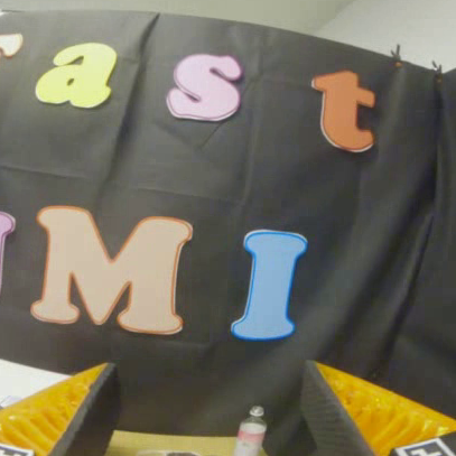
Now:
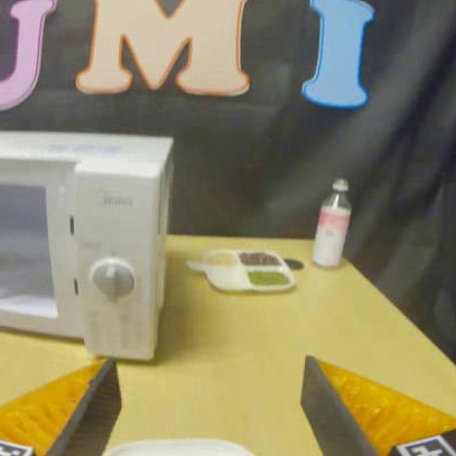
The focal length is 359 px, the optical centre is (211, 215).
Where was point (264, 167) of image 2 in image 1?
[195, 388]
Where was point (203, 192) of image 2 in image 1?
[143, 401]
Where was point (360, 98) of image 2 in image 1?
[287, 329]
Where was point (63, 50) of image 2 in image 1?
[21, 273]
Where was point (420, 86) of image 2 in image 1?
[350, 307]
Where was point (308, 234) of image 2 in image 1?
[236, 439]
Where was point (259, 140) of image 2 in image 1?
[190, 367]
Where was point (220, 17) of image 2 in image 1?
[158, 262]
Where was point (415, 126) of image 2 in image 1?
[343, 341]
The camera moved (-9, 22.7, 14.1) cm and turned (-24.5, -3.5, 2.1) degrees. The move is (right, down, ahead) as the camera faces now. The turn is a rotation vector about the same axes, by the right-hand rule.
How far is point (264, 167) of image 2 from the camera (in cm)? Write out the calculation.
Same point in image 1: (195, 388)
Lens distortion: too large to triangulate
Depth by eye ≈ 76.3 cm
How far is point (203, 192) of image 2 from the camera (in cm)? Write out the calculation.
Same point in image 1: (143, 401)
Lens distortion: too large to triangulate
Depth by eye ≈ 77.1 cm
